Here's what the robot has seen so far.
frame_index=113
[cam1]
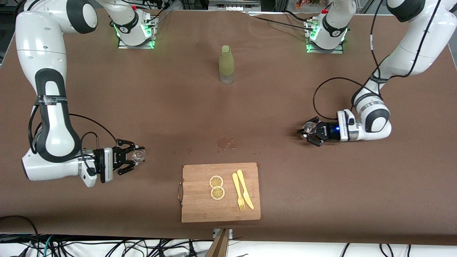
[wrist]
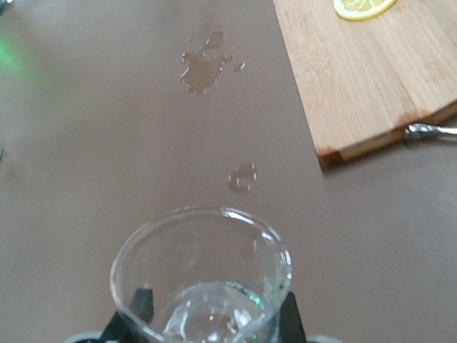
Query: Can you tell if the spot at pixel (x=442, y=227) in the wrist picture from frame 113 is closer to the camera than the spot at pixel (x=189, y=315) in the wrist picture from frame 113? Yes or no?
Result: No.
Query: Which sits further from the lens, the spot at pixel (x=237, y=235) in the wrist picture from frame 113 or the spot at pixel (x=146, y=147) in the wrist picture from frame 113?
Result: The spot at pixel (x=146, y=147) in the wrist picture from frame 113.
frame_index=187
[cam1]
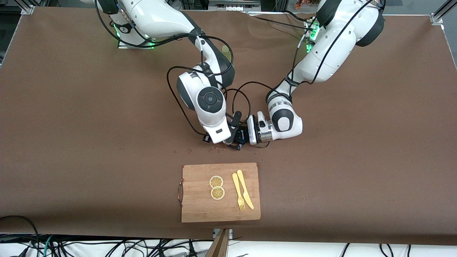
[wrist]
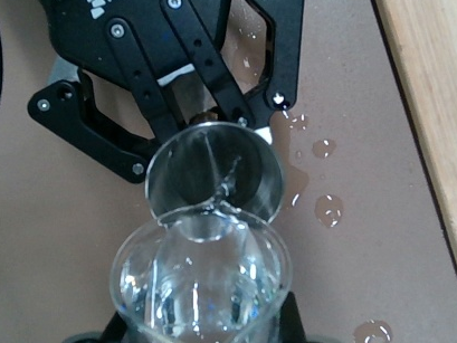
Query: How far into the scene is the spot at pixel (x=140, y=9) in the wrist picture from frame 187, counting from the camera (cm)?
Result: Roughly 14.1 centimetres.
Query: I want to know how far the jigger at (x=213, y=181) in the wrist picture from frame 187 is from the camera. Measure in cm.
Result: Roughly 16.1 centimetres.
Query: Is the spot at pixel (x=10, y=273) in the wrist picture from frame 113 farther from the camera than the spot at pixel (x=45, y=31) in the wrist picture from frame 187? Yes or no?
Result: Yes.
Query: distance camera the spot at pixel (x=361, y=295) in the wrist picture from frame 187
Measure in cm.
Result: Roughly 28.8 centimetres.
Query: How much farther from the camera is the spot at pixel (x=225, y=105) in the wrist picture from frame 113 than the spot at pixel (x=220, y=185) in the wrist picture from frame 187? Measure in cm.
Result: 24.9 centimetres.
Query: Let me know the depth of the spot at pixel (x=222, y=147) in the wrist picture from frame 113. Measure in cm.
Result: Roughly 38.0 centimetres.
